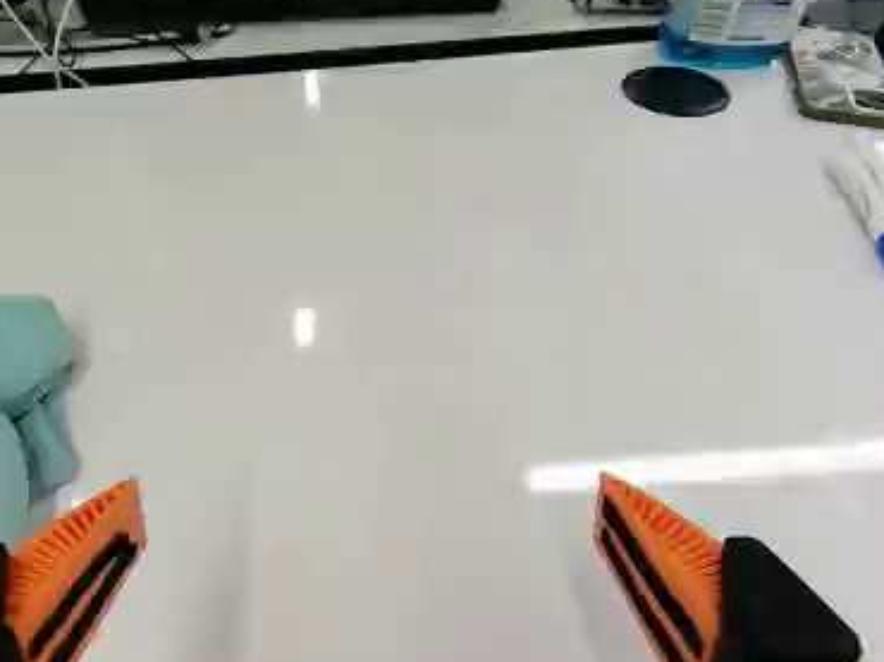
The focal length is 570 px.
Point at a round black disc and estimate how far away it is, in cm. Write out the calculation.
Pixel: (660, 89)
Edges: (624, 92), (727, 92)
Size in the image = 727 - 624 = 103 px
Actual size ≈ 8.9 cm
Distance from the camera = focal length · actual size / size in the image = 570 · 8.9 / 103 = 49.3 cm
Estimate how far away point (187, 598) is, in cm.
24.8
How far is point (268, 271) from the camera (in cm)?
37.8
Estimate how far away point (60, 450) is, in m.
0.291
